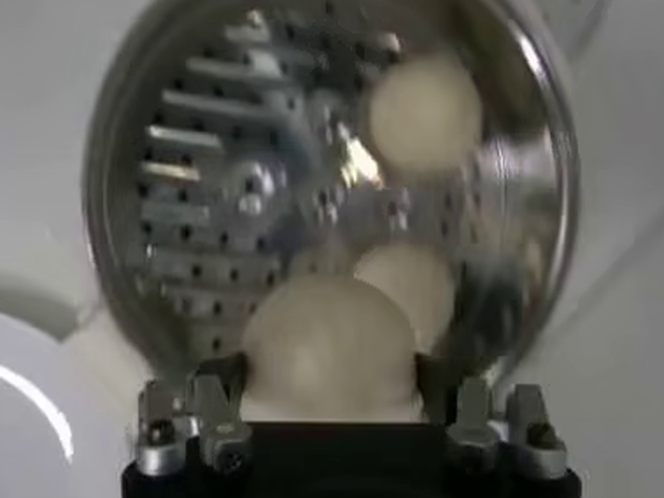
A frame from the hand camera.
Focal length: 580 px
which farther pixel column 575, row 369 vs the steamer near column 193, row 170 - pixel column 575, row 369
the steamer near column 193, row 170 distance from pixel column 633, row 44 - 0.532 m
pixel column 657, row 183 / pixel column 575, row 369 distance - 0.247 m
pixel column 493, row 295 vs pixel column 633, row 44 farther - pixel column 633, row 44
